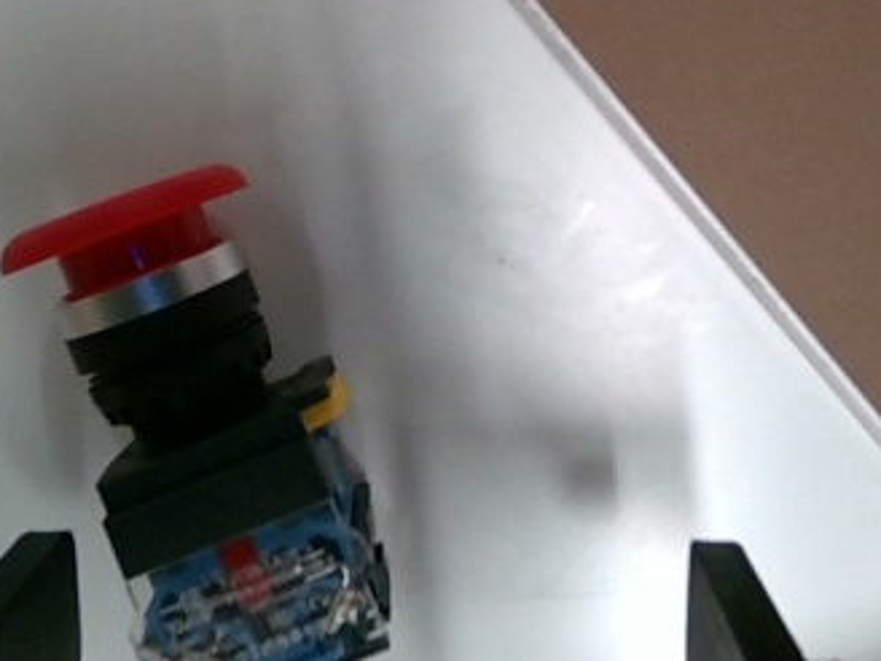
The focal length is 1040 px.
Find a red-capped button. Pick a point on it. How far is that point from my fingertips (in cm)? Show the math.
Where the fingertips would meet: at (392, 565), depth ≈ 16.4 cm
Red-capped button: at (135, 235), depth ≈ 16.0 cm
Ahead = object depth − fingertip depth = 16.0 − 16.4 = -0.4 cm
Right of the fingertips ≈ -3.9 cm
Down from the fingertips ≈ -5.2 cm
Straight-line distance = √(ahead² + right² + down²) = √((-0.4)² + (-3.9)² + (-5.2)²) = 6.5 cm
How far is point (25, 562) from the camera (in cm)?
13.7
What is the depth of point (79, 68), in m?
0.181
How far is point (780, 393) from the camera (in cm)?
18.5
